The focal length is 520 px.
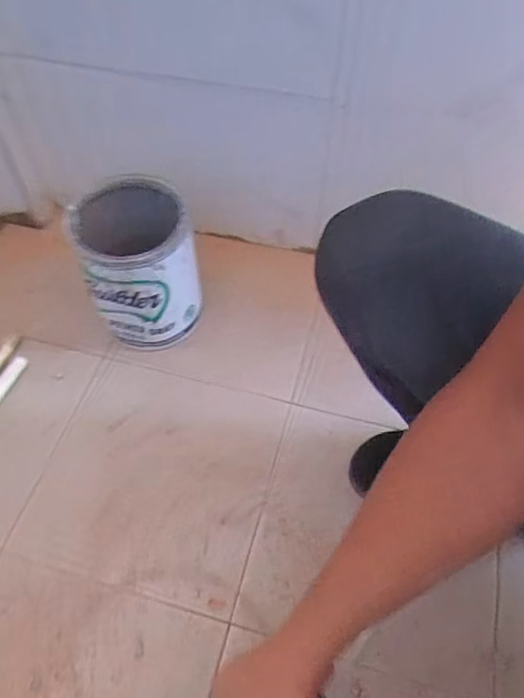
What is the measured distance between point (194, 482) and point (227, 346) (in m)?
0.247

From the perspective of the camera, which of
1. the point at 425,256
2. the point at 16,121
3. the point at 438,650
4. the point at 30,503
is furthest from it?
the point at 16,121

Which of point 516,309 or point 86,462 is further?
point 86,462

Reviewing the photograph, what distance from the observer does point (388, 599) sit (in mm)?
373

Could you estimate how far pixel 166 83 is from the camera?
772mm

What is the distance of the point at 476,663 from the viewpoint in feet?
1.977

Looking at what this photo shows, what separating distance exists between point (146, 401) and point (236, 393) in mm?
136

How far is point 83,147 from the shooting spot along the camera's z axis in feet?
3.150

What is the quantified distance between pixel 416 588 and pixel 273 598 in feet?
1.000

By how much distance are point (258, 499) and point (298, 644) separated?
1.035 feet

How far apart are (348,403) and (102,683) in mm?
460

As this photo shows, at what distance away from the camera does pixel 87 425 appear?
2.506 ft

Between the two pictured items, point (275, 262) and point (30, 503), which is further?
point (275, 262)

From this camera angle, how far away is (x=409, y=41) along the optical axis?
2.228ft

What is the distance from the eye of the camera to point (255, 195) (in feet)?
2.890

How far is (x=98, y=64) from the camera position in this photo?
2.620 ft

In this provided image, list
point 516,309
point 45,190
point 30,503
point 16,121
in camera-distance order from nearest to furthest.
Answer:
point 516,309 < point 30,503 < point 16,121 < point 45,190

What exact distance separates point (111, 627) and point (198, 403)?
307 mm

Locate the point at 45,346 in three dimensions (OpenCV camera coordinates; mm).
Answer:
(-345, -4, 835)

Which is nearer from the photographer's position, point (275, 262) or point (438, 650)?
point (438, 650)

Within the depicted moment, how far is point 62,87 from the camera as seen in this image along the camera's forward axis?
84.9cm

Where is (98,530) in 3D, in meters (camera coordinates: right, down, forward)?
(-0.212, 0.235, 0.676)

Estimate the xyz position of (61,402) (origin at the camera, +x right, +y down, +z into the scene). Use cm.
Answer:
(-30.0, 7.9, 78.3)
